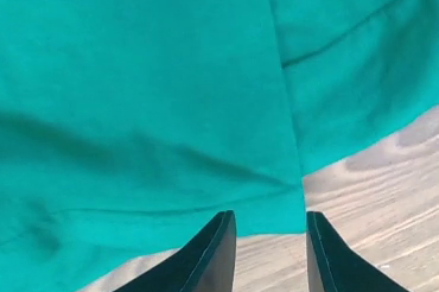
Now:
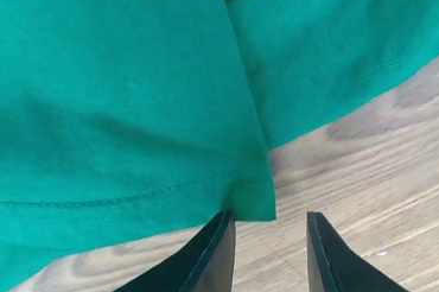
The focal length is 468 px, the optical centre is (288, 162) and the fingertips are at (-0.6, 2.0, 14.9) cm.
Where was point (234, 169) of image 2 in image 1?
[276, 191]
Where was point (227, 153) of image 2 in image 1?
[272, 178]
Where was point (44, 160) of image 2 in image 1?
[140, 178]
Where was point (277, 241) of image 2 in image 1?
[301, 252]
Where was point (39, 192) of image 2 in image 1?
[132, 202]
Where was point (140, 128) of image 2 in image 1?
[211, 156]
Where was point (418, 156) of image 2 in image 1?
[415, 184]
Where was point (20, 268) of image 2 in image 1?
[100, 266]
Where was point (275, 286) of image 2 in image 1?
out of view
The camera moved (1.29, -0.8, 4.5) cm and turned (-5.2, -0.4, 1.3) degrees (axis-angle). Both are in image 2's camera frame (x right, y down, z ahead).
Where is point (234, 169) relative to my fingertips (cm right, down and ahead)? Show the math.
In image 1: (276, 191)
Lens distortion: small
With the camera's turn undone = (276, 191) rotated by (5.2, 0.4, -1.3) degrees = (279, 149)
Shift in x = 279 - 234 = 45 px
Pixels from centre = 279 - 288 = -9 px
Depth = (focal length × move right - pixels from centre × move ahead) / shift = (468 × 1.29 - (-9) × 4.5) / 45 = (603.72 - (-40.5)) / 45 = 644.22 / 45 = 14.3 cm
Right of the camera = (x - centre x) × depth / focal length = (234 - 288) × 14.3 / 468 = -1.7 cm
Down from the camera = (y - centre y) × depth / focal length = (169 - 162) × 14.3 / 468 = 0.2 cm
Offset = (right, down, depth) - fingertips = (-1.7, 0.2, 14.3) - (-0.6, 2.0, 14.9) = (-1.1, -1.8, -0.6) cm
Would closing now pinch that exact spot? maybe
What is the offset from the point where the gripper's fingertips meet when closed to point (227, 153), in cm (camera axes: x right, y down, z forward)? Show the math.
In image 1: (272, 178)
Lens distortion: small
With the camera's turn undone = (272, 178) rotated by (5.2, 0.4, -1.3) degrees = (275, 136)
Shift in x = 275 - 227 = 48 px
Pixels from centre = 275 - 288 = -13 px
Depth = (focal length × move right - pixels from centre × move ahead) / shift = (468 × 1.29 - (-13) × 4.5) / 48 = (603.72 - (-58.5)) / 48 = 662.22 / 48 = 13.8 cm
Right of the camera = (x - centre x) × depth / focal length = (227 - 288) × 13.8 / 468 = -1.8 cm
Down from the camera = (y - centre y) × depth / focal length = (153 - 162) × 13.8 / 468 = -0.3 cm
Offset = (right, down, depth) - fingertips = (-1.8, -0.3, 13.8) - (-0.6, 2.0, 14.9) = (-1.2, -2.3, -1.1) cm
Would closing now pinch that exact spot? no
